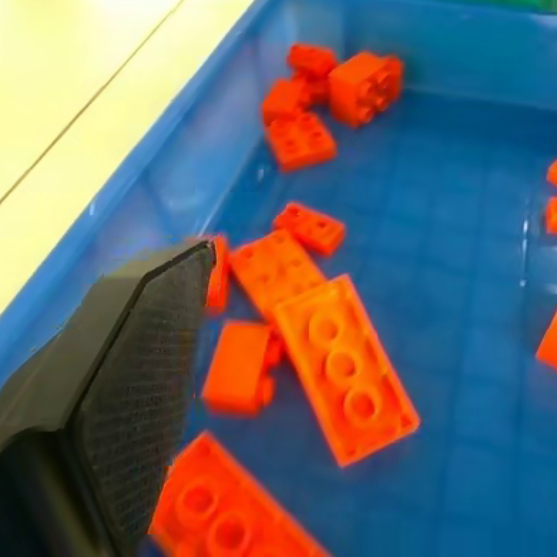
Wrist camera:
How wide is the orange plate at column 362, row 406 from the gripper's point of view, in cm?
3 cm

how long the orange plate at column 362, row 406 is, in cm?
6 cm

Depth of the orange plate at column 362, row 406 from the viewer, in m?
0.20 m

